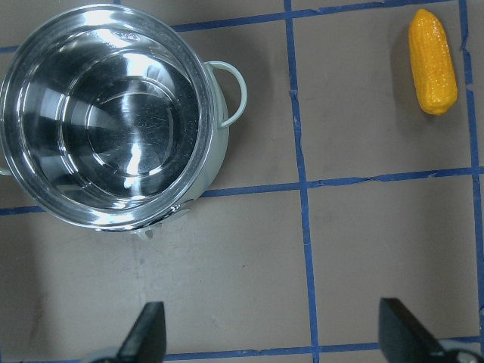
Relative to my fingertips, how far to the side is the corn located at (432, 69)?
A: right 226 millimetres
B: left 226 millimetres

A: right 226 millimetres

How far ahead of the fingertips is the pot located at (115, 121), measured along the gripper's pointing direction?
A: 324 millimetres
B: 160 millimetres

A: 324 millimetres

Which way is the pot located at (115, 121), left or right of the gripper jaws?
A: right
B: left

B: left

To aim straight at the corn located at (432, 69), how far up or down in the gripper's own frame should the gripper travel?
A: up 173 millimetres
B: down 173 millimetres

A: up 173 millimetres

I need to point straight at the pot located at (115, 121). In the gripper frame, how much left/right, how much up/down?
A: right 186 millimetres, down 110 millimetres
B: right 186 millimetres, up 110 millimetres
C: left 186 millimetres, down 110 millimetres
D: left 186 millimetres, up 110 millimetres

D: left 186 millimetres, up 110 millimetres

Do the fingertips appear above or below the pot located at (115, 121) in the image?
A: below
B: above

A: below

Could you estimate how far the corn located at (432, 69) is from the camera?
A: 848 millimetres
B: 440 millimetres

B: 440 millimetres

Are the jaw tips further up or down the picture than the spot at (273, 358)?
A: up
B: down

A: up

